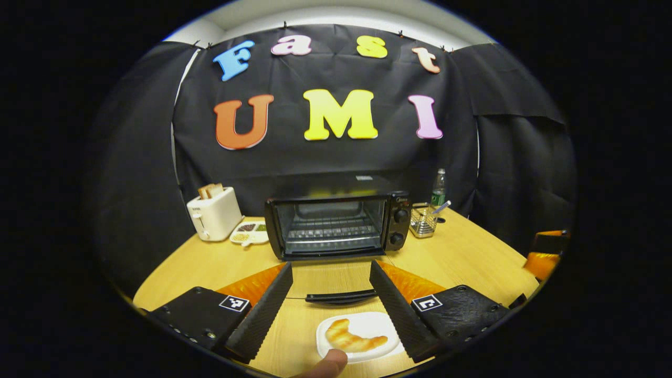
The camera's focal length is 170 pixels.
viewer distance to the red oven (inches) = No red oven in view.
